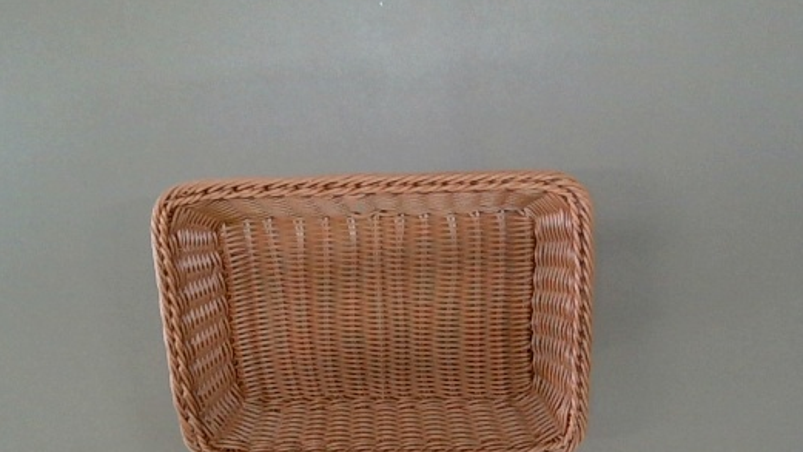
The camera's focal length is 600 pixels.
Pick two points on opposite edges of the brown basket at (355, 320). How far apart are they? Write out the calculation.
True size ~ 33.9 cm
Edges: (163, 322), (588, 317)
Apparent size = sqrt((588 - 163)**2 + (322 - 317)**2) = 425 px
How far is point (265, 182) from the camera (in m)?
0.455
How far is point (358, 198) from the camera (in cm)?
46.9
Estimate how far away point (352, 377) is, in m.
0.546
